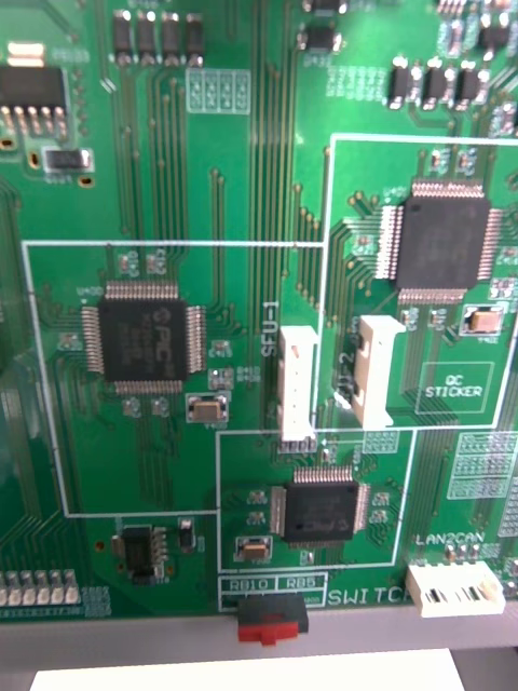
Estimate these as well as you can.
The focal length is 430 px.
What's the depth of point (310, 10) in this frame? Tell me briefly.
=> The depth of point (310, 10) is 39 millimetres.
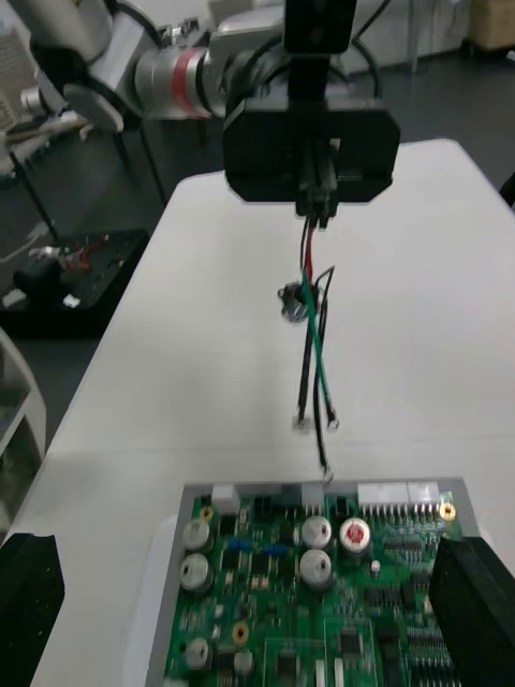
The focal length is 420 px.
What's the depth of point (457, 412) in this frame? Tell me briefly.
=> The depth of point (457, 412) is 476 millimetres.
